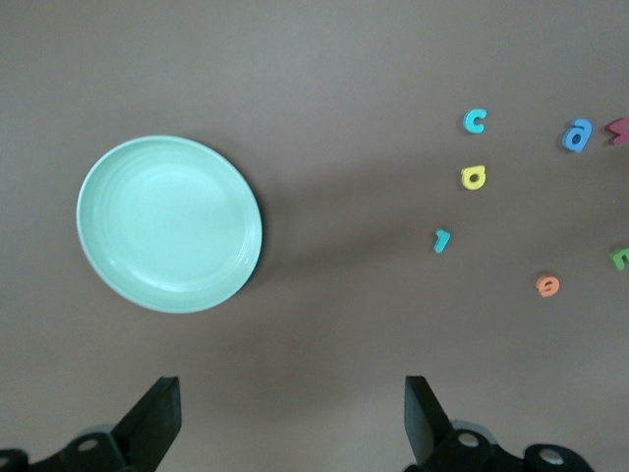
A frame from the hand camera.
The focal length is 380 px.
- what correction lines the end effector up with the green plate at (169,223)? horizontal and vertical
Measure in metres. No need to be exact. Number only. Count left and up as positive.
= 0.16, 0.06
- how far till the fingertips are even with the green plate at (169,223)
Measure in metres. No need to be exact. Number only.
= 0.27
